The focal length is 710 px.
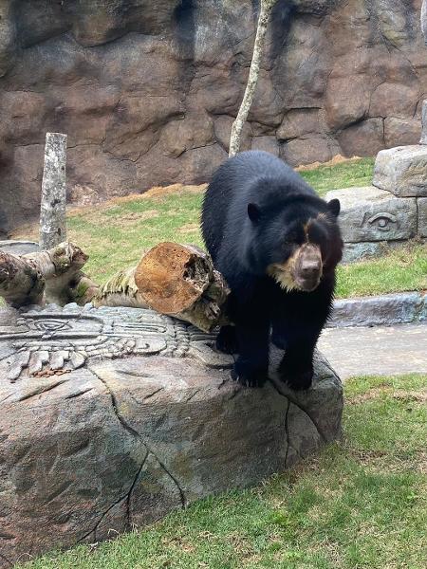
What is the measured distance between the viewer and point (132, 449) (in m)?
3.27

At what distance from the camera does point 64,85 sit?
13.2m

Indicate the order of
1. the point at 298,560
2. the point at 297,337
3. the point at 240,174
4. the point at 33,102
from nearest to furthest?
1. the point at 298,560
2. the point at 297,337
3. the point at 240,174
4. the point at 33,102

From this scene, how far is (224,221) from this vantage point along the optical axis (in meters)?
4.43

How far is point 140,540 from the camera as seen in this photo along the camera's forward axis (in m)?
3.22

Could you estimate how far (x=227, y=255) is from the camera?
3.83 m

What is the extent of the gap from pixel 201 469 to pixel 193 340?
28.2 inches

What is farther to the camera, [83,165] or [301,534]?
[83,165]

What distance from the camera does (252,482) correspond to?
3662mm

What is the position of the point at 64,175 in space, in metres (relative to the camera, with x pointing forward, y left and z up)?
(7.31, 1.53, 1.11)

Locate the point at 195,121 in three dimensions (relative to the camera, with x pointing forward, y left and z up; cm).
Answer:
(1398, 34, 319)

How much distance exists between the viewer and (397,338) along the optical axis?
6578 mm

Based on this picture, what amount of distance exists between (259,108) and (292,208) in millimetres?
11287

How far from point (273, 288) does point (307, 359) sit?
53cm

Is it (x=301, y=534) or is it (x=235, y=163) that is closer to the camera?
(x=301, y=534)

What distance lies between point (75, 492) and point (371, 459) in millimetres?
1660

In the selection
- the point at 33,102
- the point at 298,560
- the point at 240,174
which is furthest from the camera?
the point at 33,102

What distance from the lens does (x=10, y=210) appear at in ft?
43.0

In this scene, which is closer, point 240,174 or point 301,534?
point 301,534

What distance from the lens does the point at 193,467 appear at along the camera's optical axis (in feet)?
11.3

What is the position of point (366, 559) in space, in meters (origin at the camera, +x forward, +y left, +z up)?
(3.02, -0.65, -1.16)

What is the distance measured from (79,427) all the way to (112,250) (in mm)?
7720

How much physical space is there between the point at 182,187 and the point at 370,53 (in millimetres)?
4576
